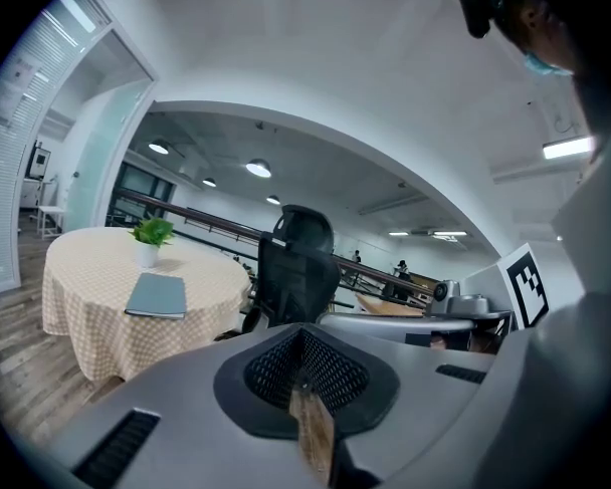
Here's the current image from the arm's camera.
the spot at pixel <353, 214> distance from lens: 220.0 inches
the spot at pixel <293, 199> z distance from camera: 214.9 inches
the spot at pixel <273, 287> range from camera: 28.9 inches
excess range of the spot at pixel <325, 276> relative to the spot at pixel <280, 363>: 16.3 inches
distance camera to the spot at pixel <325, 359>: 2.9 inches
the spot at pixel <343, 190> camera range: 176.4 inches
the spot at pixel <325, 359> / the spot at pixel <280, 363> distance: 1.0 inches
the spot at pixel <293, 199> → the spot at pixel <325, 276> length: 208.7 inches
